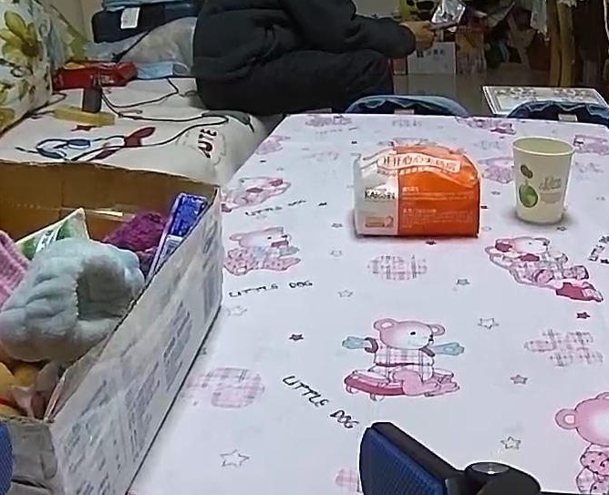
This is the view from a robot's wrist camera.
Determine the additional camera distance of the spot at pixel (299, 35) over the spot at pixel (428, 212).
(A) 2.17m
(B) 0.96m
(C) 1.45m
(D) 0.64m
(B)
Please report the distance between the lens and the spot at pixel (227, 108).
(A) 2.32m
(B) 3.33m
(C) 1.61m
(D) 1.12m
(C)
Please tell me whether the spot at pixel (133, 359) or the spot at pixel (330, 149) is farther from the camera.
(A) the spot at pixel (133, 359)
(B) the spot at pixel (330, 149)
(B)
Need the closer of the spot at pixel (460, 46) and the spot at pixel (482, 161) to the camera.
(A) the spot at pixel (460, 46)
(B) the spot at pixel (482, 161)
(B)
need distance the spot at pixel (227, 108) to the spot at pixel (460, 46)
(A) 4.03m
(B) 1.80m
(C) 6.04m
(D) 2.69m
(D)
